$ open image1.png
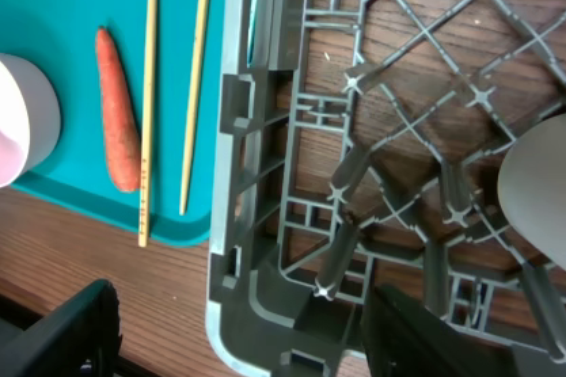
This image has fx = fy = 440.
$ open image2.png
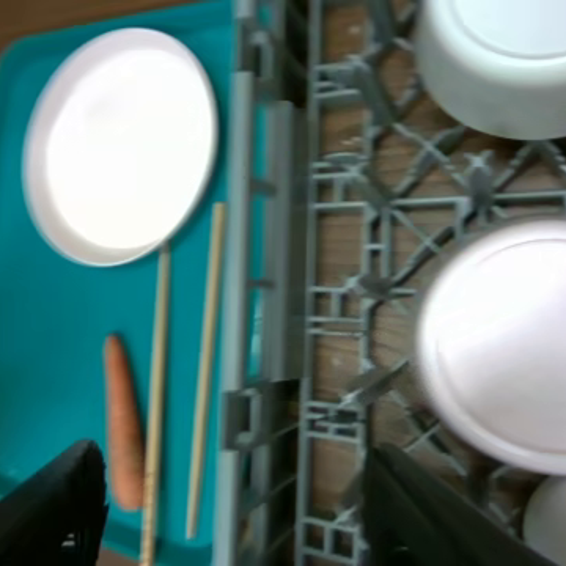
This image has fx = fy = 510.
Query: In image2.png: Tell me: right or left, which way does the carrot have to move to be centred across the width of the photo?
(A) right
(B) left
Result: A
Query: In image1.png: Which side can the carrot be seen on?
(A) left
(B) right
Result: A
